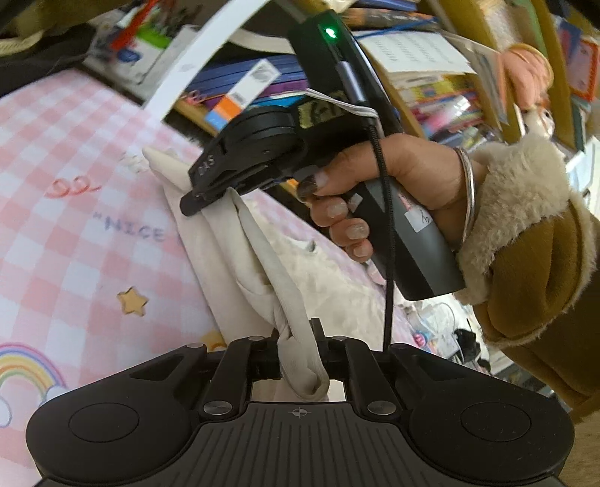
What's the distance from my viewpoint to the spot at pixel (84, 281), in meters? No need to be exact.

0.16 meters

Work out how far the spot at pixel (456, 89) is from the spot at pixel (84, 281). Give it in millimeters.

753 millimeters

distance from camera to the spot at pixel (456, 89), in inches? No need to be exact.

20 inches

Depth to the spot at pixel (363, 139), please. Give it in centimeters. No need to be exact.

15 centimeters

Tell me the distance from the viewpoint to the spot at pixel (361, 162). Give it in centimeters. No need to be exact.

14 centimeters

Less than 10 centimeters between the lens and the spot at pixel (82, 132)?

no

